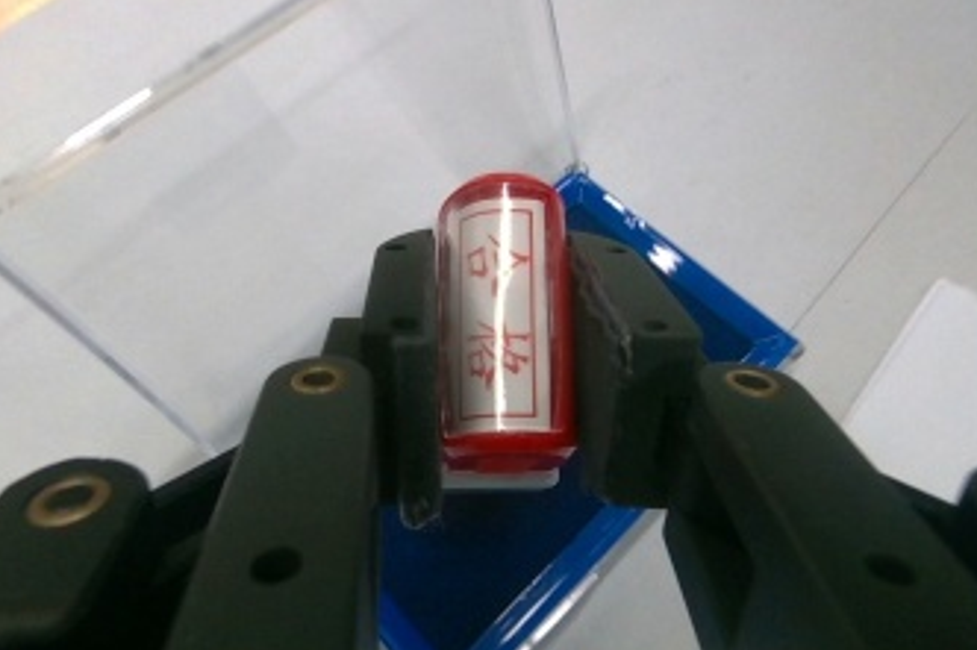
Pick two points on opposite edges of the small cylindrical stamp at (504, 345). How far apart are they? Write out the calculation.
Physical size ≈ 4.9 cm
Opposite edges: (496, 174), (510, 471)
Size in the image = sqrt((510 - 496)^2 + (471 - 174)^2) = 297 px
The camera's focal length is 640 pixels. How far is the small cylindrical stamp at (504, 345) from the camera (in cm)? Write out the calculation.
Distance from the camera = focal length * physical size / size in the image = 640 * 4.9 / 297 = 10.6 cm
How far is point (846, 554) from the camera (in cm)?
5.5
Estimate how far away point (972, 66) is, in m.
0.23
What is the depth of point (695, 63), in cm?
23.5
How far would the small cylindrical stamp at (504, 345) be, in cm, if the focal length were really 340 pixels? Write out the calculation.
Distance from the camera = focal length * physical size / size in the image = 340 * 4.9 / 297 = 5.6 cm
